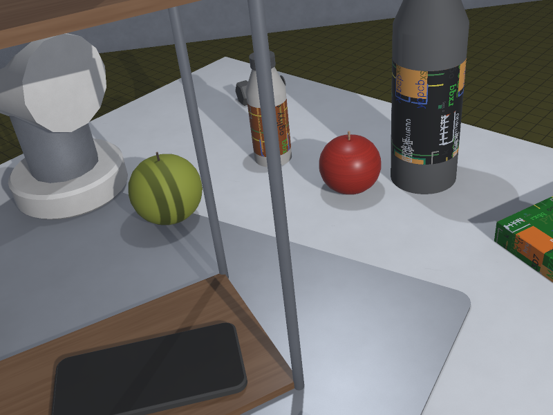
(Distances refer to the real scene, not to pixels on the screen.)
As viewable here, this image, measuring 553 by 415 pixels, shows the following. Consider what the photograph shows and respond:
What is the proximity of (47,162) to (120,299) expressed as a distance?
21.1 cm

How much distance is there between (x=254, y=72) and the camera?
73.8 centimetres

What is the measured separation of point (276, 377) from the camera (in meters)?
0.510

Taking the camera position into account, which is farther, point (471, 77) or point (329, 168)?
point (471, 77)

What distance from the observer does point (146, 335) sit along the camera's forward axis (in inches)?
22.12

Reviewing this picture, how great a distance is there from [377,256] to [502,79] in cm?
207.6

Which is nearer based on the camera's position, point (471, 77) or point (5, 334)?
point (5, 334)

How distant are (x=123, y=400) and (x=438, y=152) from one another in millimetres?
412

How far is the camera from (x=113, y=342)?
1.836 feet

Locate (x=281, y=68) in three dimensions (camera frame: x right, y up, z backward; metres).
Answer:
(0.023, 0.616, -2.776)

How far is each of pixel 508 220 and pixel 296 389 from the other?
277mm

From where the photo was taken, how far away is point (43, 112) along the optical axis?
2.170 feet

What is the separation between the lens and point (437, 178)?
70.5cm

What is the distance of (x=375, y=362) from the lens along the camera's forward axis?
0.523 metres

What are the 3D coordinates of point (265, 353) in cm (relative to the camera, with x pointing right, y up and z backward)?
(-0.9, -12.3, -53.2)

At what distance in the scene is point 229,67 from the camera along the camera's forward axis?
1.072 m

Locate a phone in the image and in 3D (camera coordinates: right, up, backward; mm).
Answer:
(151,374), at (-102, -137, -514)

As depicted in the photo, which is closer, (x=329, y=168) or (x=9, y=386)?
(x=9, y=386)
